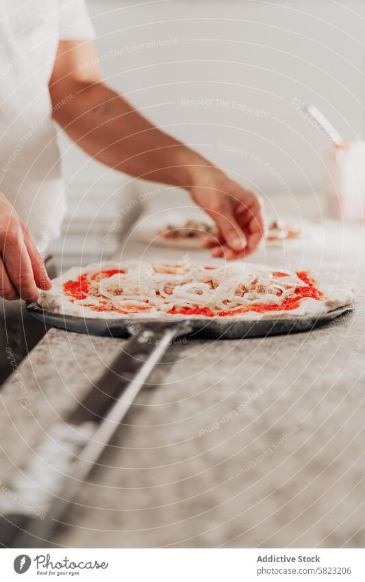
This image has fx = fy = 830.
### Of the two, the pizza peel handle and the uncooked pizza at (192, 291), which one is farther back? Tell me briefly.
Looks like the uncooked pizza.

### Which of the spot at (199, 167) and the spot at (265, 417) is the camera farther from? Tell me briefly.
Probably the spot at (199, 167).

### depth of the spot at (131, 415)
Tell me briefly.
Looks like 0.654 metres.

### Given 1 metre, is the spot at (217, 432) nearer the camera than that? (yes/no)
yes

